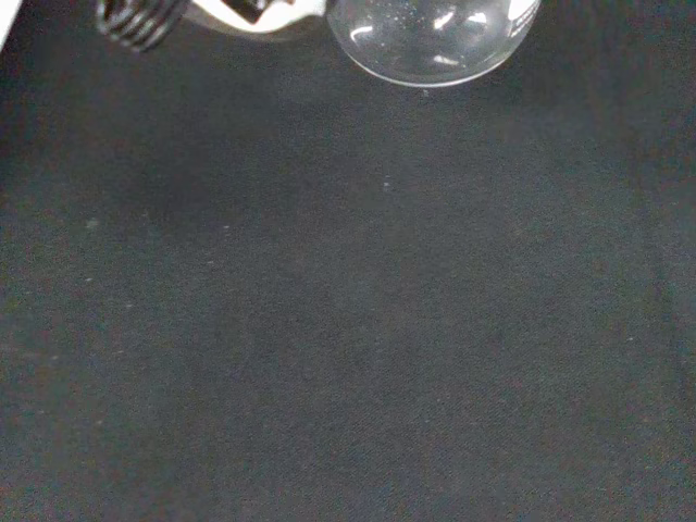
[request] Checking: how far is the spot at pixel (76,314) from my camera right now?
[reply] 0.222 meters.
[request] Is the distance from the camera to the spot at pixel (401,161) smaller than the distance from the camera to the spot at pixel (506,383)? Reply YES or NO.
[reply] NO.
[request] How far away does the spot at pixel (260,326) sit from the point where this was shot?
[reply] 0.219 meters.
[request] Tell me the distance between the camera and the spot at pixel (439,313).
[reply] 0.221 meters.
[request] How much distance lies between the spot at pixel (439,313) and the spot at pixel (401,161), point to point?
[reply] 0.060 meters.
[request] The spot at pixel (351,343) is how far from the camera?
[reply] 0.217 meters.
